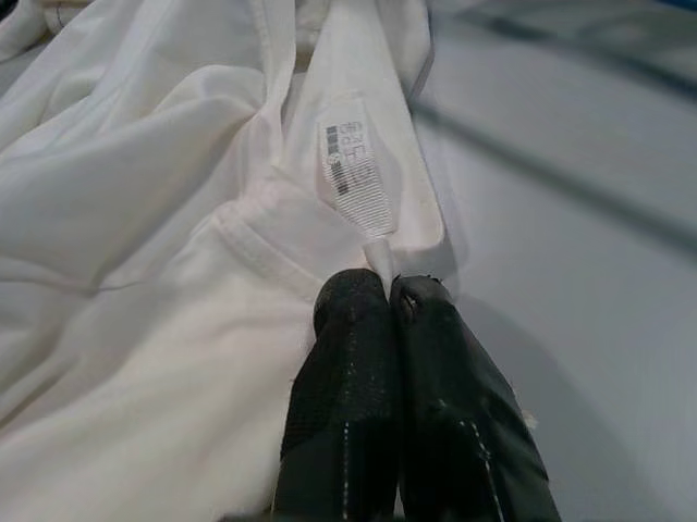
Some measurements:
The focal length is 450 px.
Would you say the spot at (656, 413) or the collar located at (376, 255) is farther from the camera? collar located at (376, 255)
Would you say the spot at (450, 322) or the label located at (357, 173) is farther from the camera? label located at (357, 173)
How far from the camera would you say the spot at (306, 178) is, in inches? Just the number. 4.9
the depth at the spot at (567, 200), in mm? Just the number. 110
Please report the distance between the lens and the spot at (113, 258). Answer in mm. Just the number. 122
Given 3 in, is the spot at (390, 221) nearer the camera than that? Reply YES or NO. NO
